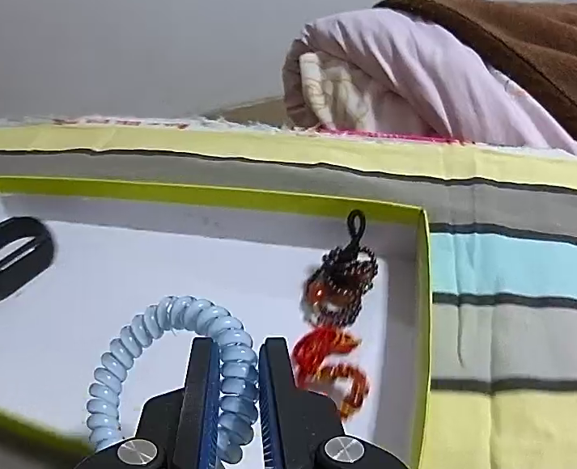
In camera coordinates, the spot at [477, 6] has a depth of 0.553 meters.
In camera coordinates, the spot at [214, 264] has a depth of 0.266 meters.
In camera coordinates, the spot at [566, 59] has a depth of 0.468 meters.
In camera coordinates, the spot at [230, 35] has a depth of 1.212 meters.
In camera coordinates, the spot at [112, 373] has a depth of 0.133 meters.
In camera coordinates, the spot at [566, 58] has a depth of 0.469 meters.
